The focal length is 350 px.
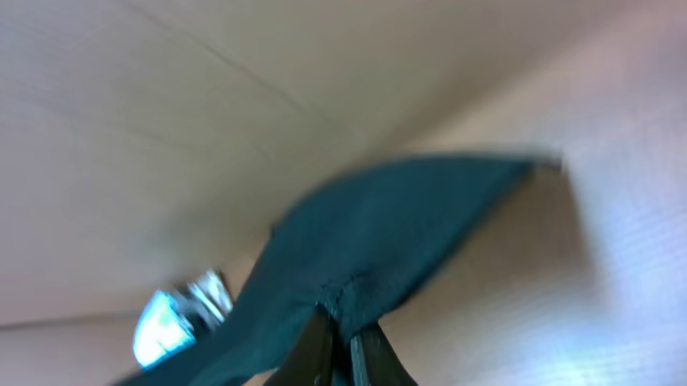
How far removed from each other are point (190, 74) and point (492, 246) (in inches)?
17.68

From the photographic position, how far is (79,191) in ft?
1.588

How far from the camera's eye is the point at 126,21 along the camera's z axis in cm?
31.4

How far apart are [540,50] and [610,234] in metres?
0.268

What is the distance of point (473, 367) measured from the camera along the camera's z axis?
0.469 meters

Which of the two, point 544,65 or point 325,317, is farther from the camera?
point 544,65

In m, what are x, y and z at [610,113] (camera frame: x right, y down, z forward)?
(0.348, -0.101, 0.444)

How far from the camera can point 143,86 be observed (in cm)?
37.3

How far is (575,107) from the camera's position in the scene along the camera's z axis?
1.552ft

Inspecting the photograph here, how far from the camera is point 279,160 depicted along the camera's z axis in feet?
1.809

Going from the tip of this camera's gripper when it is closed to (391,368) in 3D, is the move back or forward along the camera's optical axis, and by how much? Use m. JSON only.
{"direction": "back", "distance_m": 0.036}

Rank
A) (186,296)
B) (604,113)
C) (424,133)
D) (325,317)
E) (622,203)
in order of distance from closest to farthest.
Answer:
1. (325,317)
2. (622,203)
3. (604,113)
4. (424,133)
5. (186,296)

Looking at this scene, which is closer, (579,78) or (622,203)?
(622,203)

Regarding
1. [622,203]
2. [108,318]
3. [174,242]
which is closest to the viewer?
[622,203]

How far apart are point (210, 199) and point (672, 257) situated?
2.047 ft

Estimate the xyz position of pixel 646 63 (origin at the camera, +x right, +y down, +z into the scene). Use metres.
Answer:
(0.384, -0.160, 0.433)

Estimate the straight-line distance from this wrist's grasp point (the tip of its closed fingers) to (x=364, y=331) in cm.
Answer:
2.4

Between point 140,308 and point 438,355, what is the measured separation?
2.783 feet

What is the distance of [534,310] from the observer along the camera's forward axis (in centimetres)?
44.2

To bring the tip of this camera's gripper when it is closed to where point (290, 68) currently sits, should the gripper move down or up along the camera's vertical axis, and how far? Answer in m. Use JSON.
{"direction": "up", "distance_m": 0.180}

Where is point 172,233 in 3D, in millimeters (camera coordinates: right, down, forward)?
(-318, 79, 657)

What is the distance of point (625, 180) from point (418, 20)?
314mm

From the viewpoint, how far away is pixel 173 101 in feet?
1.318

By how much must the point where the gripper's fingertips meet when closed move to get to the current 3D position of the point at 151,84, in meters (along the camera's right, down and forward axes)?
(-0.204, -0.151, 0.280)

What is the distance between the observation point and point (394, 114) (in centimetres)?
53.2

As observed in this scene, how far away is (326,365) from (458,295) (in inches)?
19.54

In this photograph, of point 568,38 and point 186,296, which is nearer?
point 568,38
